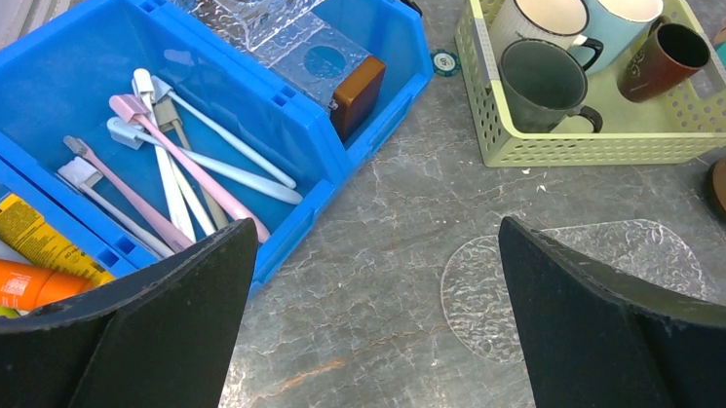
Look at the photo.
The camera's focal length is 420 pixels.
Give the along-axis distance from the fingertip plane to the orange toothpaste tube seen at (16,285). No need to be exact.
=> Roughly 4 cm
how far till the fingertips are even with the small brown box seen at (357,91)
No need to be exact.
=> Roughly 22 cm
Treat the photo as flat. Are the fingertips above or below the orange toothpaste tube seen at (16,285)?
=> Above
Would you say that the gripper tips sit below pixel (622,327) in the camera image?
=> No
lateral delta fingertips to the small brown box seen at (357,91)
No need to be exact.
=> 2 cm left
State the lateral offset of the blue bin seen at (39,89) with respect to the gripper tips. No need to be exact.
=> 26 cm left
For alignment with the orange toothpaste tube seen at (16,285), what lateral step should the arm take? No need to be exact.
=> 24 cm left
